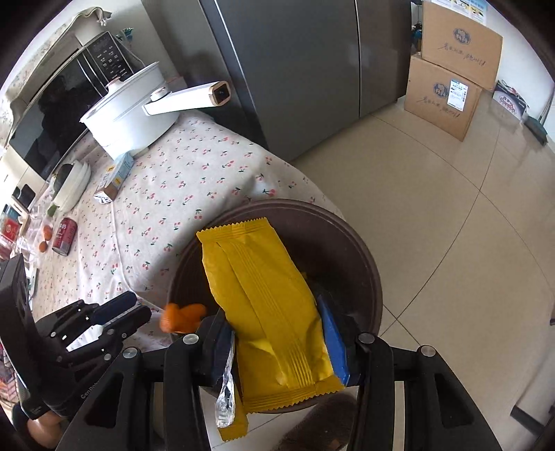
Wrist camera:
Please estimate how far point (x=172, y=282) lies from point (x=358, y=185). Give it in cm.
About 55.7 cm

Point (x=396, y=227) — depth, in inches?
About 20.4 in

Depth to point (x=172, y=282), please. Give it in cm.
About 25.1 cm

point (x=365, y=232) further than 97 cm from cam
No

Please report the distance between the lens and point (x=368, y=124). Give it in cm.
About 70.2 cm

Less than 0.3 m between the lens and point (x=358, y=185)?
No

